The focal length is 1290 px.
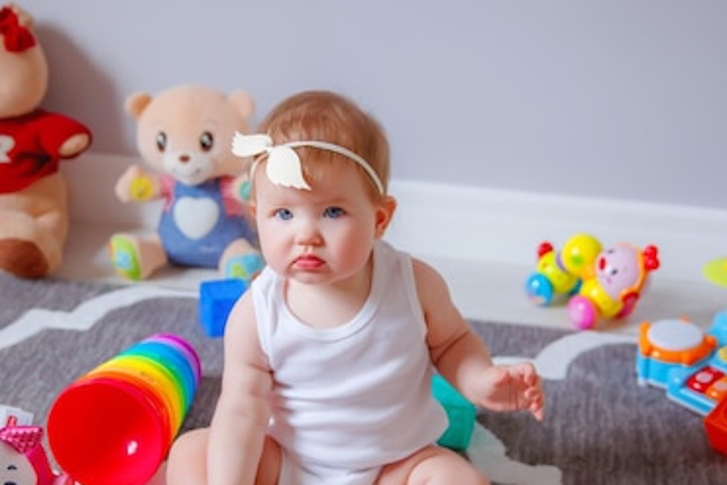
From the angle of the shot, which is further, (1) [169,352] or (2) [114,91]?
(2) [114,91]

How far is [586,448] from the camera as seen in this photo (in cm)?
153

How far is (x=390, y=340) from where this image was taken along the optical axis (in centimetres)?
132

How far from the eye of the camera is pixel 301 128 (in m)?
1.24

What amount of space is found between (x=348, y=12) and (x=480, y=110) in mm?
248

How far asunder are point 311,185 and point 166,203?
83 cm

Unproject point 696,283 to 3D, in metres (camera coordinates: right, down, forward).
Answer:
(0.51, 0.06, 1.99)

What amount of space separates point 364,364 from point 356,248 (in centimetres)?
14

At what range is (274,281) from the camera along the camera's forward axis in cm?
134

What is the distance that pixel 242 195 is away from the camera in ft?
6.39

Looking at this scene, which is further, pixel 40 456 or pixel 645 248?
pixel 645 248

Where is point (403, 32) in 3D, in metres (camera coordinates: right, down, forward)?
(0.06, -0.31, 1.94)

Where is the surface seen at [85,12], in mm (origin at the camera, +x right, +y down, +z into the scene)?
(-439, -363, 2039)

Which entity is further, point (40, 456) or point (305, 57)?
point (305, 57)

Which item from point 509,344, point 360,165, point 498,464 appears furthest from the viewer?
point 509,344

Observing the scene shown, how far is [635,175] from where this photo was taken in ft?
6.47

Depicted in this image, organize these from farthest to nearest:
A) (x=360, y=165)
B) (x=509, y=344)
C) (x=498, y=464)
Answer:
1. (x=509, y=344)
2. (x=498, y=464)
3. (x=360, y=165)

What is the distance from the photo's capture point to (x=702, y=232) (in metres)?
1.97

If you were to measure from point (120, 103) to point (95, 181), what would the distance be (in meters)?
0.15

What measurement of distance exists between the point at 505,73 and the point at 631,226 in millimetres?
305

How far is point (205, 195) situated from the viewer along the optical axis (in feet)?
6.42

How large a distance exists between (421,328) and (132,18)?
912 mm

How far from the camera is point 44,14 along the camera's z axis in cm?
206
